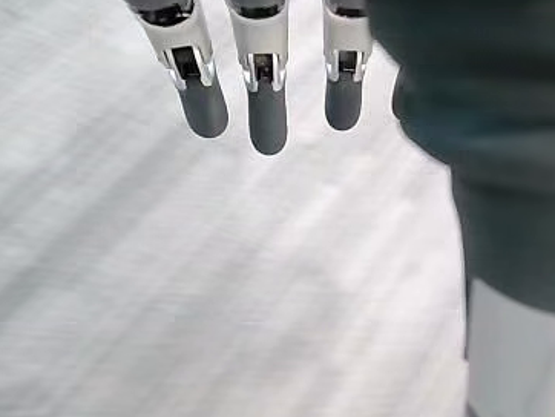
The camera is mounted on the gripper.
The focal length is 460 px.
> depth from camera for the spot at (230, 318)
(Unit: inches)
22.4 in
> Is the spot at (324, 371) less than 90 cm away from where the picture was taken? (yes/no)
yes
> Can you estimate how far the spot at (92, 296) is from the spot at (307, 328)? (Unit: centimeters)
27.6 cm
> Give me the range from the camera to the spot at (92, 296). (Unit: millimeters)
502 mm
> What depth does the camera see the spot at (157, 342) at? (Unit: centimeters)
52.8 cm
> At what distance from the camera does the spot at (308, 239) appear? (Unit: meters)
0.630 m
